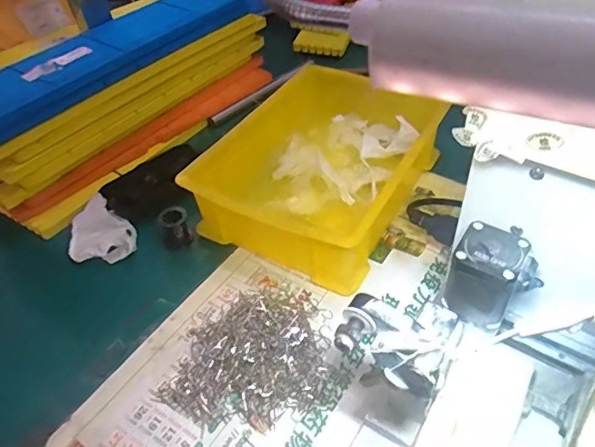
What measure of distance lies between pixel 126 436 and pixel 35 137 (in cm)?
27.6

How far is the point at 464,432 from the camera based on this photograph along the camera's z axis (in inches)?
12.46

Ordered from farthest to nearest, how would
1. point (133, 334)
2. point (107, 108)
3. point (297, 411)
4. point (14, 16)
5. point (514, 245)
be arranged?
point (14, 16), point (107, 108), point (133, 334), point (297, 411), point (514, 245)

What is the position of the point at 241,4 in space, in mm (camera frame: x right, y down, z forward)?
(-68, -266, 601)

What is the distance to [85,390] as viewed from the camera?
38.6cm

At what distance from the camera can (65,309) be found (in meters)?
0.443

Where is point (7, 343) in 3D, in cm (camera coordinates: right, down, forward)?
(-23.9, 9.9, 43.0)

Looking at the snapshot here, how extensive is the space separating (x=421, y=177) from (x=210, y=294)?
25.4 cm

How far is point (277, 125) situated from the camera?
529mm

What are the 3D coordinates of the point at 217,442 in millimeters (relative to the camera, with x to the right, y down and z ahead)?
(-55, 151, 352)

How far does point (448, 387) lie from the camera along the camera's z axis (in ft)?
1.100

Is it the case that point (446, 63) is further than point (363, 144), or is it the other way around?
point (363, 144)

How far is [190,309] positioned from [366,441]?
7.33 inches

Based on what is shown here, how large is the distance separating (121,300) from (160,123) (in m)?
0.223

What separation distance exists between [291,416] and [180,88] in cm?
38.8

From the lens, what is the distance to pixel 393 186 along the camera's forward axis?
422mm

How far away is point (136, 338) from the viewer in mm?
415

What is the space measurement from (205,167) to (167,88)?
0.154m

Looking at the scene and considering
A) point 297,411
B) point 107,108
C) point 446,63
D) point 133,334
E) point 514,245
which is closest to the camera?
point 446,63

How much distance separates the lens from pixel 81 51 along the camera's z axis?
1.662ft

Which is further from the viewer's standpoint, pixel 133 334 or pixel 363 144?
pixel 363 144

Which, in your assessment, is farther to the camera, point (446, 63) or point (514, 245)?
point (514, 245)

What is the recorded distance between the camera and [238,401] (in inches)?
14.52
